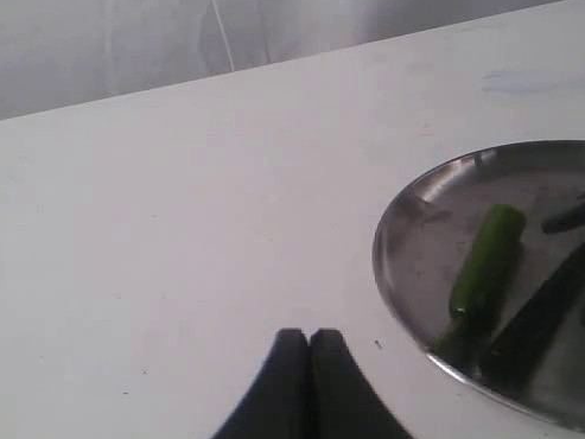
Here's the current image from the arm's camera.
Between the pepper seen at (485, 260) and the spot at pixel (253, 4), the one more in the foreground is the pepper seen at (485, 260).
Between the knife seen at (539, 315) and the plate seen at (420, 211), the one more in the foreground is the knife.
Between the spot at pixel (12, 417) and the spot at pixel (583, 216), the one more in the foreground is the spot at pixel (12, 417).
Between the spot at pixel (396, 125) and the spot at pixel (42, 319), the one more in the foreground is the spot at pixel (42, 319).
Between the spot at pixel (148, 324) and the spot at pixel (0, 88), the one more in the foreground is the spot at pixel (148, 324).
